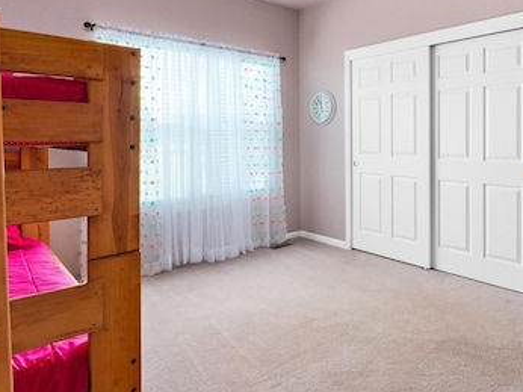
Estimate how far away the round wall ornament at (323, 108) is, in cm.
446.9
